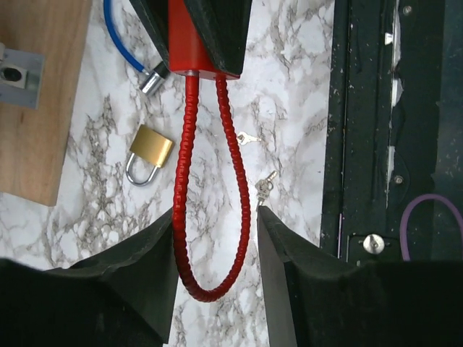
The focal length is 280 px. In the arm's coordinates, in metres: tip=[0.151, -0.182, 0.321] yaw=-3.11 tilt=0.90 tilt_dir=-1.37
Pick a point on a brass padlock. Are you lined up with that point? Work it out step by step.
Brass padlock: pixel (150, 146)
Where the gripper would land if it went straight down: (271, 189)
Offset right in the image ≈ -0.200 m
Offset up in the image ≈ 0.073 m
Image right, in the arm's axes = (cos(yaw), sin(yaw)) = (cos(-3.11), sin(-3.11)) = (-1.000, -0.032)
Image up, in the arm's axes = (-sin(yaw), cos(yaw)) = (0.032, -1.000)
Move = offset right × image right + offset up × image up = -0.200 × (-1.000, -0.032) + 0.073 × (0.032, -1.000) = (0.202, -0.067) m
New position = tip + move = (0.151, -0.182) + (0.202, -0.067) = (0.353, -0.249) m
Length of the move = √(0.202² + (-0.067)²) = 0.213 m
Lined up (within 0.02 m)? 0.213 ≥ 0.02, so no
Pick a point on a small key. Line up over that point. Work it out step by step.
Small key: pixel (243, 137)
Where the gripper would land if it went straight down: (271, 189)
Offset right in the image ≈ -0.044 m
Offset up in the image ≈ 0.084 m
Image right, in the arm's axes = (cos(yaw), sin(yaw)) = (cos(-3.11), sin(-3.11)) = (-1.000, -0.032)
Image up, in the arm's axes = (-sin(yaw), cos(yaw)) = (0.032, -1.000)
Move = offset right × image right + offset up × image up = -0.044 × (-1.000, -0.032) + 0.084 × (0.032, -1.000) = (0.047, -0.083) m
New position = tip + move = (0.151, -0.182) + (0.047, -0.083) = (0.198, -0.265) m
Length of the move = √(0.047² + (-0.083)²) = 0.095 m
Lined up before the move (within 0.02 m)? 0.095 ≥ 0.02, so no
